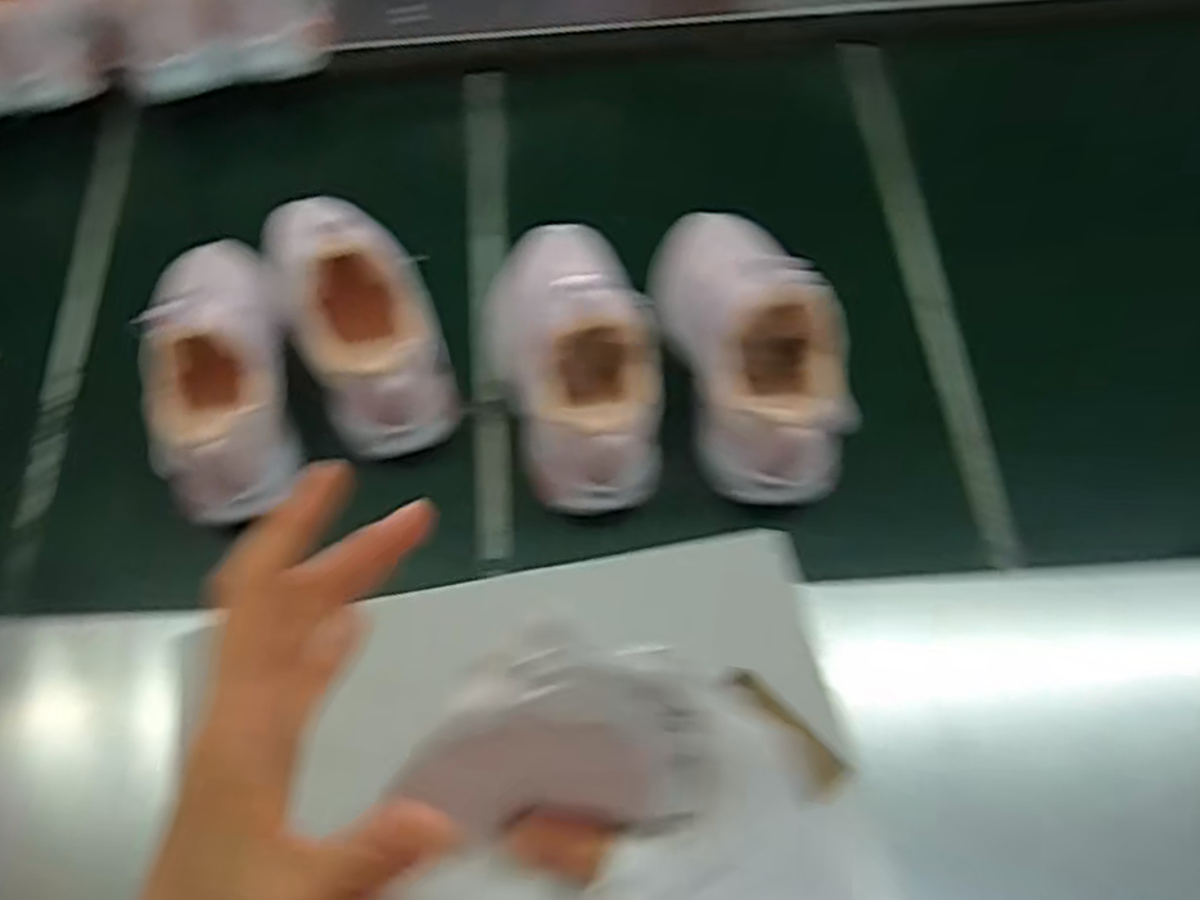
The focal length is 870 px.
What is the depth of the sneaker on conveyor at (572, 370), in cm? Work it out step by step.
Edges: (533, 228), (627, 511)
Physical span ≈ 19.1 cm
Span in the image = √((627 - 533)² + (511 - 228)²) = 298 px
Distance from the camera = focal length · physical span / span in the image = 870 · 19.1 / 298 = 55.8 cm
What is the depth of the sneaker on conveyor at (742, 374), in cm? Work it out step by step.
Edges: (720, 212), (804, 504)
Physical span ≈ 19.1 cm
Span in the image = √((804 - 720)² + (504 - 212)²) = 304 px
Distance from the camera = focal length · physical span / span in the image = 870 · 19.1 / 304 = 54.7 cm
